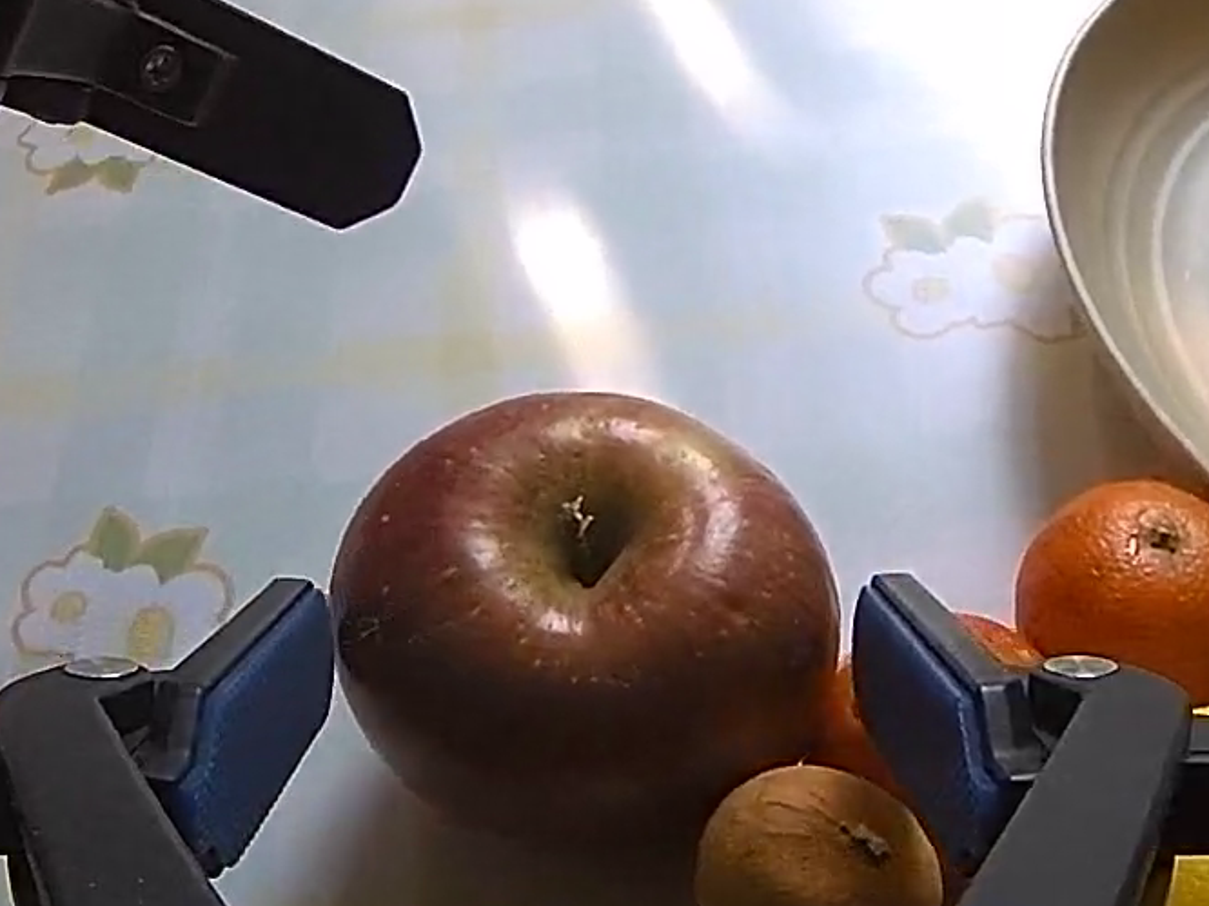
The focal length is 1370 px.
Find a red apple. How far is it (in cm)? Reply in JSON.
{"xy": [587, 605], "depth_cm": 13.6}
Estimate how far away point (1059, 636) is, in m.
0.18
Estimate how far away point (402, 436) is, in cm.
24.8
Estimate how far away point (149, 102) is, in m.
0.13
